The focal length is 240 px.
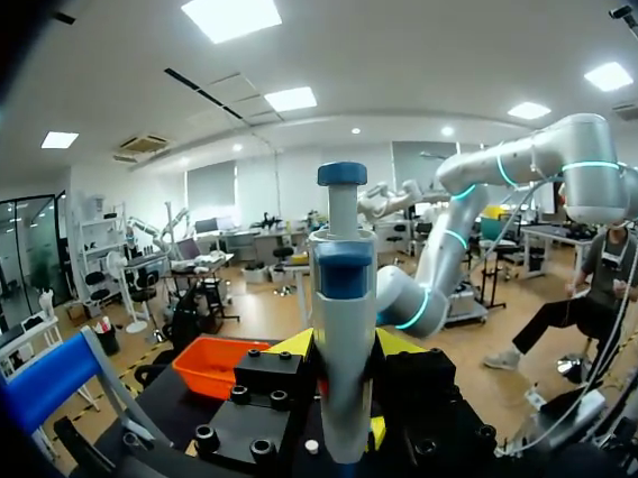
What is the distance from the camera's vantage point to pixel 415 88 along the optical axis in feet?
7.97

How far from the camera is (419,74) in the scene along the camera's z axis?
2.07m

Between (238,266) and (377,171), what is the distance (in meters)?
3.65

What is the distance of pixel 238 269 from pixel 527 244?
16.879ft

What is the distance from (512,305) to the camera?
1879 mm

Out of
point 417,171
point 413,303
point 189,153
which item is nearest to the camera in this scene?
point 413,303

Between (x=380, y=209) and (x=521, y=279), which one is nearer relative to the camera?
(x=380, y=209)

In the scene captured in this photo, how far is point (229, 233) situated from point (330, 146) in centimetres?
301.1

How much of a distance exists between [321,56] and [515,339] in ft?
9.34

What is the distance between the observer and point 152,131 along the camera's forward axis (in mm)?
2721

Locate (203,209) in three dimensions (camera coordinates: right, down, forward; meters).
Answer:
(-2.896, -0.741, 5.463)

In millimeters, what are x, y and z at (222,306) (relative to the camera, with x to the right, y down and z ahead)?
(-1146, 790, 2582)

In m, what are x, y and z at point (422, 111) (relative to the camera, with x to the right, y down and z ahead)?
(1.618, -2.073, 3.179)

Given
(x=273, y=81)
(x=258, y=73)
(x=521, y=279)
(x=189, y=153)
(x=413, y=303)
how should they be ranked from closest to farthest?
(x=413, y=303)
(x=258, y=73)
(x=273, y=81)
(x=521, y=279)
(x=189, y=153)

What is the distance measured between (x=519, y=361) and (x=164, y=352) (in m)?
2.42

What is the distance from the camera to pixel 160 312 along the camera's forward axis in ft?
8.69

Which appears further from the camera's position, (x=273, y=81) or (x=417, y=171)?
(x=417, y=171)

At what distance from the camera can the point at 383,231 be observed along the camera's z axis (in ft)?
15.12

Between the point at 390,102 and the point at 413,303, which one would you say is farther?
the point at 390,102

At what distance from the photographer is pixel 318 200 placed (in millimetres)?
5130

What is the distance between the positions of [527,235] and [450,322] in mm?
1903

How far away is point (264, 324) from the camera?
7.716ft

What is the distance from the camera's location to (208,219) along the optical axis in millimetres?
5410
